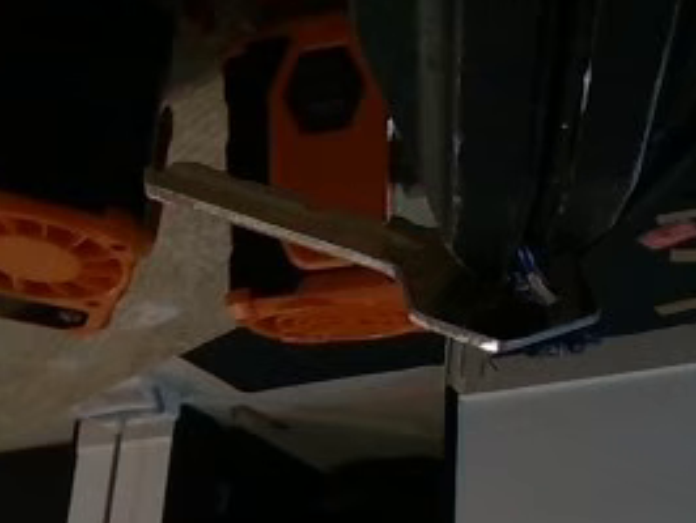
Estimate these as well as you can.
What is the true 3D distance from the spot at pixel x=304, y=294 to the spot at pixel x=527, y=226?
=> 20.1 centimetres.
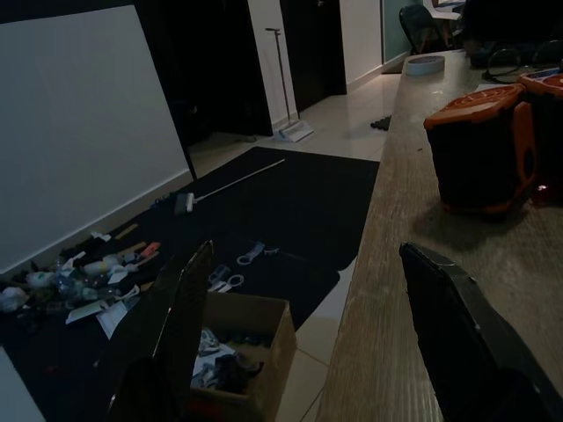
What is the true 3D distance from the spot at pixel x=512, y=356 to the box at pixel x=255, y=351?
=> 101.7 centimetres.
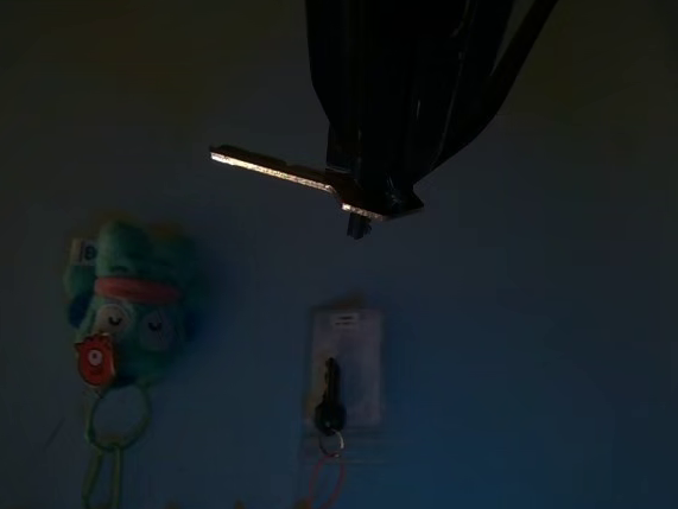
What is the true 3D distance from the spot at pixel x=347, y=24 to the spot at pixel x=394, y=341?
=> 31.9 centimetres.
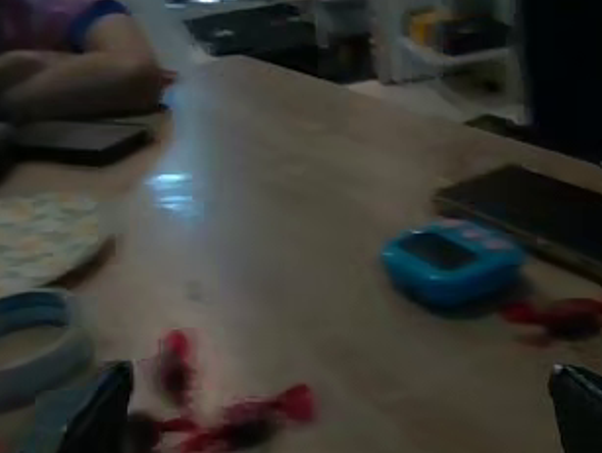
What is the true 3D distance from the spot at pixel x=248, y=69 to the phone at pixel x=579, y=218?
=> 55.2 centimetres.
